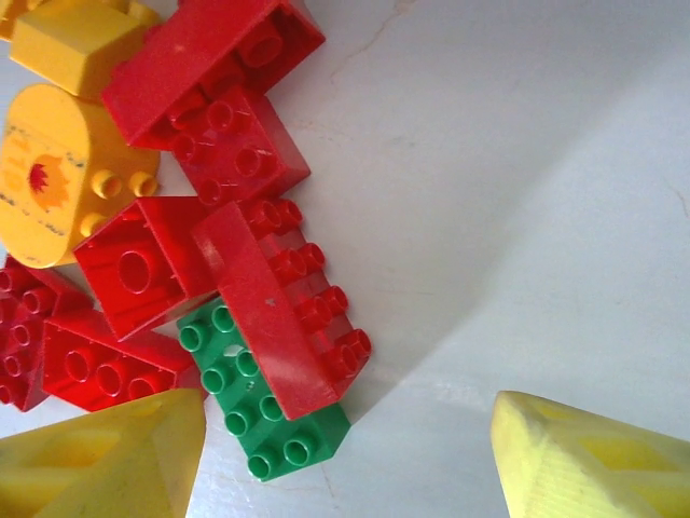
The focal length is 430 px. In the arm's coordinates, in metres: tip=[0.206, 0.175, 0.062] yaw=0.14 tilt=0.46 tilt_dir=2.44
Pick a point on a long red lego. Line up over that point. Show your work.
Long red lego: at (286, 313)
Where the gripper would land: (395, 340)
Error right in the picture ~ -0.024 m
Error up in the picture ~ 0.016 m
Picture right, in the arm's axes = (cos(yaw), sin(yaw)) = (cos(0.14), sin(0.14)) = (0.990, 0.140)
Picture up, in the arm's axes = (-sin(yaw), cos(yaw)) = (-0.140, 0.990)
Move = error right * picture right + error up * picture up = -0.024 * (0.990, 0.140) + 0.016 * (-0.140, 0.990) = (-0.026, 0.012) m
New position = tip + move = (0.206, 0.175) + (-0.026, 0.012) = (0.180, 0.187) m
Length of the move = sqrt((-0.026)**2 + 0.012**2) = 0.029 m
Already lined up (within 0.02 m)? 0.029 >= 0.02, so no
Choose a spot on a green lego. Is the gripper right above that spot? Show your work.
Green lego: at (259, 416)
Where the gripper would land: (395, 340)
Error right in the picture ~ -0.042 m
Error up in the picture ~ -0.024 m
Picture right, in the arm's axes = (cos(yaw), sin(yaw)) = (cos(0.14), sin(0.14)) = (0.990, 0.140)
Picture up, in the arm's axes = (-sin(yaw), cos(yaw)) = (-0.140, 0.990)
Move = error right * picture right + error up * picture up = -0.042 * (0.990, 0.140) + (-0.024) * (-0.140, 0.990) = (-0.038, -0.030) m
New position = tip + move = (0.206, 0.175) + (-0.038, -0.030) = (0.168, 0.145) m
Length of the move = sqrt((-0.038)**2 + (-0.030)**2) = 0.048 m
Lined up (within 0.02 m)? 0.048 >= 0.02, so no
